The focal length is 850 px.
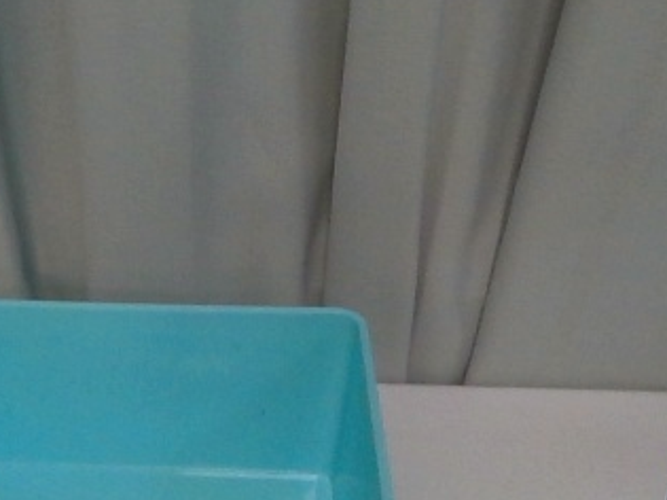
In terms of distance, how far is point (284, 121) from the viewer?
16.92 inches

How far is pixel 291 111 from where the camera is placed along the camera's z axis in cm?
42.8

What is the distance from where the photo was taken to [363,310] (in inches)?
19.50

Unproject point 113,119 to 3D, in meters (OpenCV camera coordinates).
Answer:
(-0.110, -0.065, 0.417)

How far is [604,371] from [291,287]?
0.205 m

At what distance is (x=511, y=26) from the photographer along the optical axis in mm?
421

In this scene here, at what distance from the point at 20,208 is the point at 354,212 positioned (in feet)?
0.597

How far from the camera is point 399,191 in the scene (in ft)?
1.482

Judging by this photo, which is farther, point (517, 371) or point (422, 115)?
point (517, 371)

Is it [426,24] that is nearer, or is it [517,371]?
[426,24]

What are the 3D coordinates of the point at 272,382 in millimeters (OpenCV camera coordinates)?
(-31, 66, 421)

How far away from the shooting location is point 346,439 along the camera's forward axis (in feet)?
1.313

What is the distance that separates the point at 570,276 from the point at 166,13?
10.37 inches

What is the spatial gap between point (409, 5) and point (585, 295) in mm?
203

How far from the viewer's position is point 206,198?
447 millimetres

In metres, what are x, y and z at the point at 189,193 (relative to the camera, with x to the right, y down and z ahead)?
(-0.076, -0.029, 0.442)

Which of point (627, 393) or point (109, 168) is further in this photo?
point (627, 393)

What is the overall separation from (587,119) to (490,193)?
6.3cm

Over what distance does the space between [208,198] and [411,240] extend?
113 millimetres

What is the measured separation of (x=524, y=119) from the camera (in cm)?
44.9

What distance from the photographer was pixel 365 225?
1.515 feet
